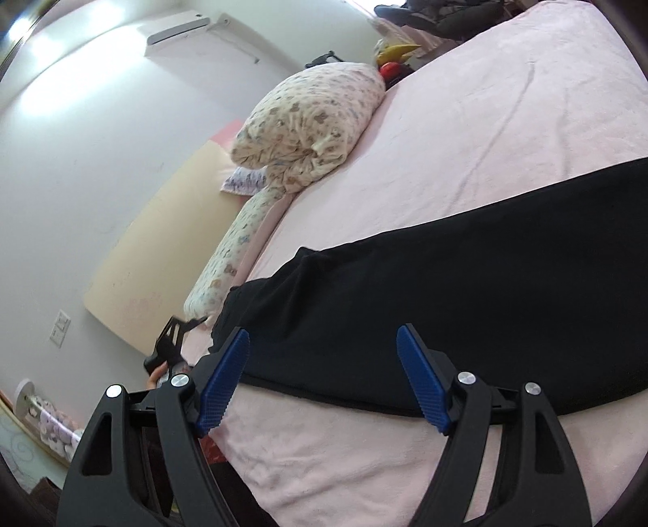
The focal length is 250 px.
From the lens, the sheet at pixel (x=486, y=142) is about 27.5 centimetres away.
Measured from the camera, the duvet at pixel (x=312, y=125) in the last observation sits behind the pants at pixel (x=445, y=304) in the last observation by 50.4 centimetres.
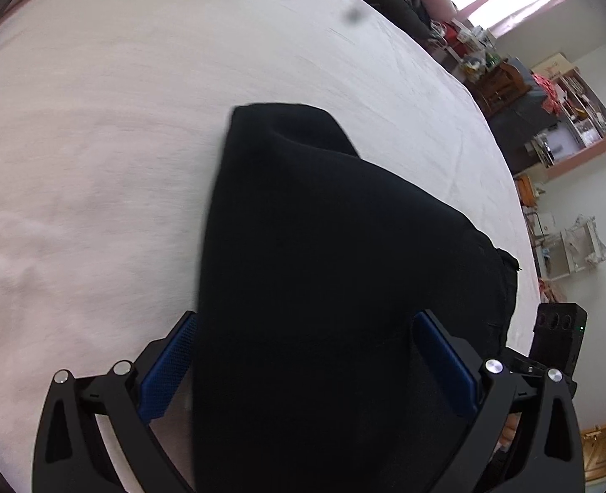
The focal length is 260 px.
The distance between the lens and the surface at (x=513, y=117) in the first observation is 24.4 centimetres.
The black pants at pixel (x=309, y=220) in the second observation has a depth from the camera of 12.8 centimetres.
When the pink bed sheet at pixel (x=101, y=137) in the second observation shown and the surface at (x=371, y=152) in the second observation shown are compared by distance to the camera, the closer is the pink bed sheet at pixel (x=101, y=137) in the second observation shown.
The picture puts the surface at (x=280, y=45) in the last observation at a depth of 23.9 centimetres.
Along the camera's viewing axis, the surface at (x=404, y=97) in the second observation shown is 38.7 centimetres out.
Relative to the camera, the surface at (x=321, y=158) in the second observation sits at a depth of 14.1 centimetres.
